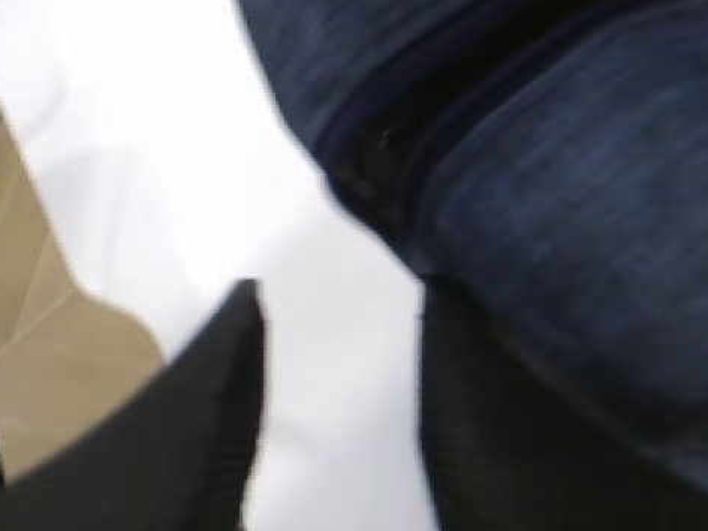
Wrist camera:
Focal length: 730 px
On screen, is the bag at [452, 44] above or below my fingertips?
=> Above.
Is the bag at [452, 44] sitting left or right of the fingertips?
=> Right.
